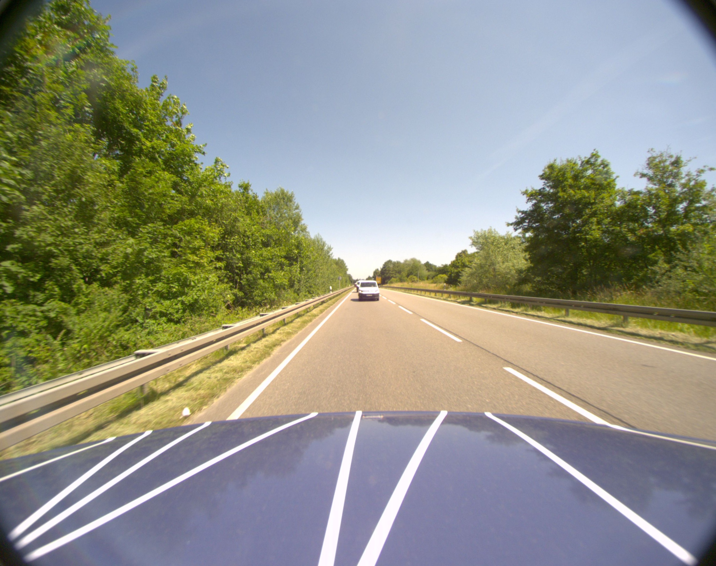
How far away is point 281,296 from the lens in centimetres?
1728

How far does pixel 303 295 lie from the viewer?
2179 cm

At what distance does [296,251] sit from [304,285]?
10.4 ft

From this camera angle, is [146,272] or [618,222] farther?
[618,222]

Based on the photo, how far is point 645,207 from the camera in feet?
41.3

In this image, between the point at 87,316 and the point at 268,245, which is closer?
the point at 87,316

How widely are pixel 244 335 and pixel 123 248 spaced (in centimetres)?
508

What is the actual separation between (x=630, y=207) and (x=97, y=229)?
20.6 metres

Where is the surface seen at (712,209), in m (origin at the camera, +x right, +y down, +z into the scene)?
(11.95, -2.58, 8.50)

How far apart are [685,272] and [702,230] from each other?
175cm

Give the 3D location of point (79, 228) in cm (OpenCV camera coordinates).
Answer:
(-639, -131, 575)

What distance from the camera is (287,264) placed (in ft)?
70.3

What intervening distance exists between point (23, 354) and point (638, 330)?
1362 centimetres

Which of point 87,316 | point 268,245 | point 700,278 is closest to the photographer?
point 87,316

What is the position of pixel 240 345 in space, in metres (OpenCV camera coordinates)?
(-2.38, 1.20, 5.04)

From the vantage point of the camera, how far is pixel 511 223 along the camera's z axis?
53.7 ft

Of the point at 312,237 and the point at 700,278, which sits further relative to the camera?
the point at 312,237

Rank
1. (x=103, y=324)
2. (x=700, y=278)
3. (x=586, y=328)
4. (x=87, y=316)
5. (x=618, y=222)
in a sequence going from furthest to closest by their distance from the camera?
1. (x=618, y=222)
2. (x=700, y=278)
3. (x=586, y=328)
4. (x=103, y=324)
5. (x=87, y=316)

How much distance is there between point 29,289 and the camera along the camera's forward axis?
4.60 meters

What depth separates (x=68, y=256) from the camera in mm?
5101

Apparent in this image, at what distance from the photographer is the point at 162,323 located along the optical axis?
7686mm

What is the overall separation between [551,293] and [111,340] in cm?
1945

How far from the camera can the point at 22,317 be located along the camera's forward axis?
4503mm
